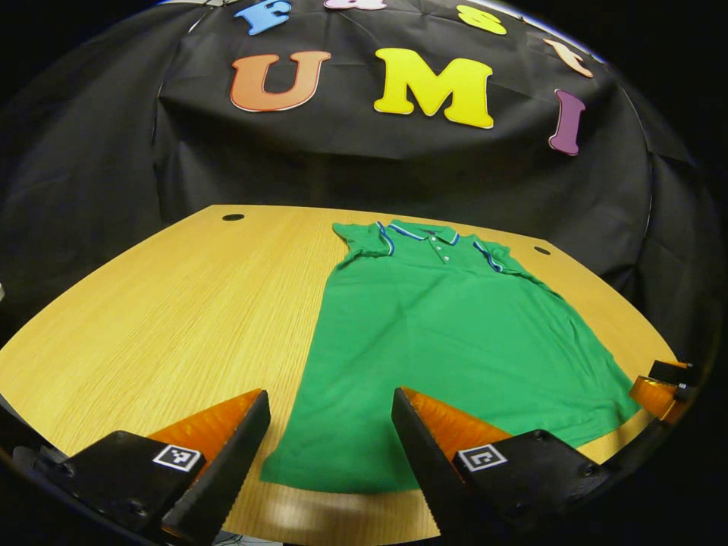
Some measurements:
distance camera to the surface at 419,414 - 10.9cm
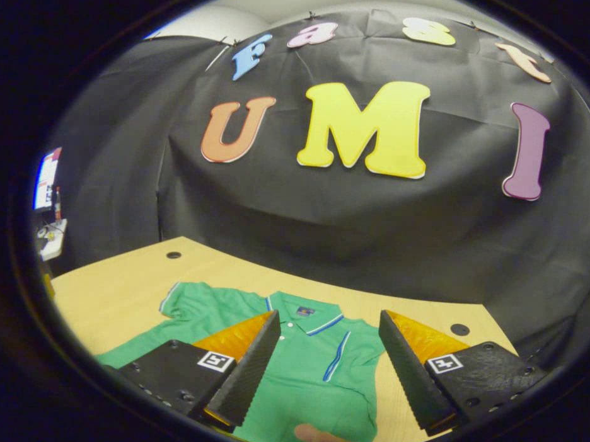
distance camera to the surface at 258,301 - 41.8cm
